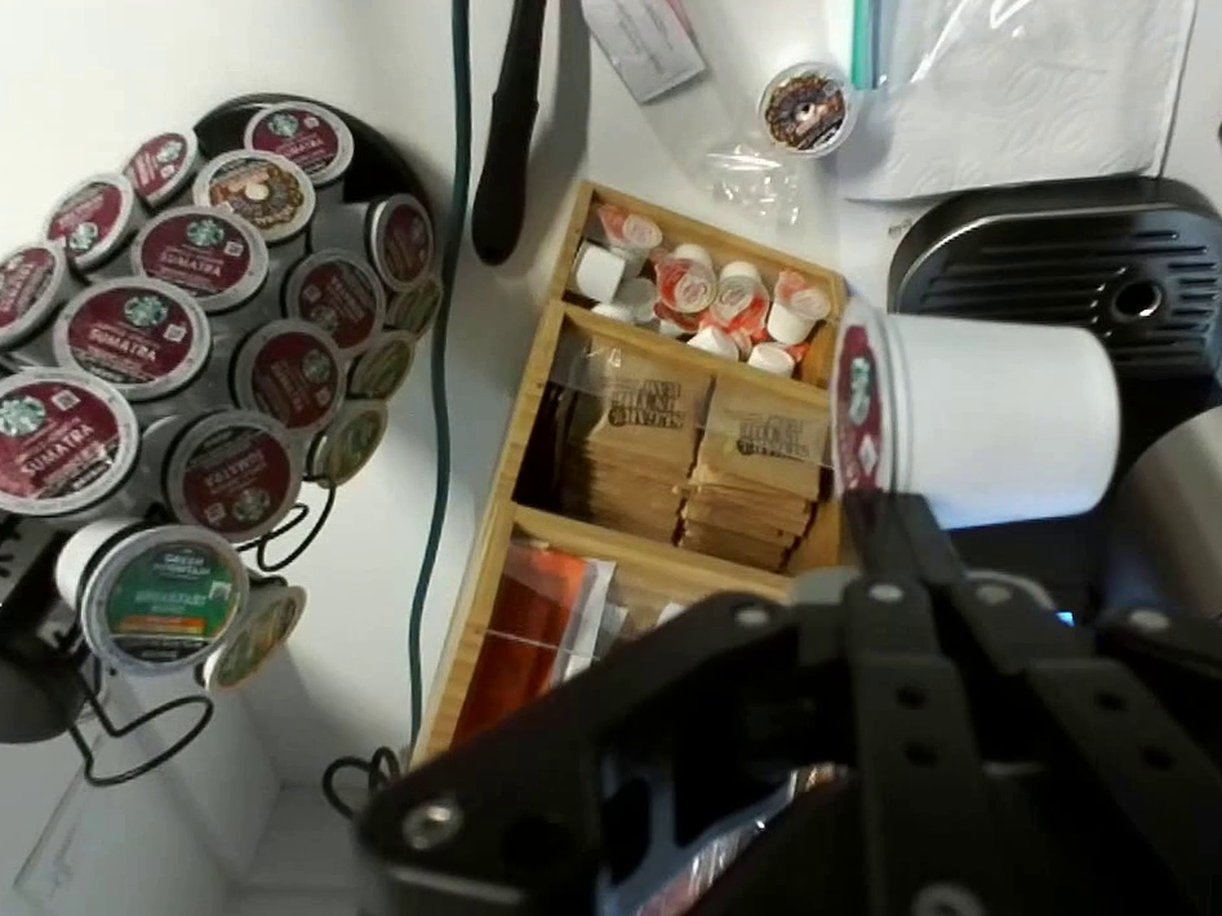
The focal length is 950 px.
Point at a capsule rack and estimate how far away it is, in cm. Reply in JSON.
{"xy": [142, 328], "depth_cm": 35.5}
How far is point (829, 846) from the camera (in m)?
0.085
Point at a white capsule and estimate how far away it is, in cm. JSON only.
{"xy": [1000, 419], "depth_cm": 17.0}
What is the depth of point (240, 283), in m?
0.398
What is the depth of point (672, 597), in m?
0.375
